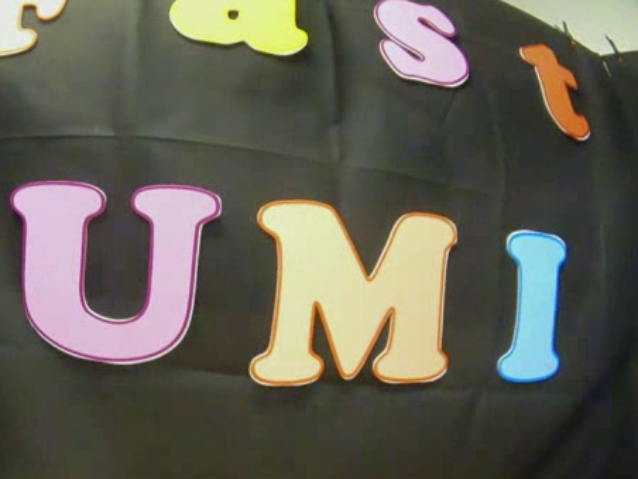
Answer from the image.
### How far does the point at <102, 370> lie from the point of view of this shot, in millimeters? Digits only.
548

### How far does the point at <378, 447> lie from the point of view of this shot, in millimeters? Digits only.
679

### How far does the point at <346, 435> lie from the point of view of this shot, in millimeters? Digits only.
659

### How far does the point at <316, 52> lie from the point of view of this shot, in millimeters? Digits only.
707

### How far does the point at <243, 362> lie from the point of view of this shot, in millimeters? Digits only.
612

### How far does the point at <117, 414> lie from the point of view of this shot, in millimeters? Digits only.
550

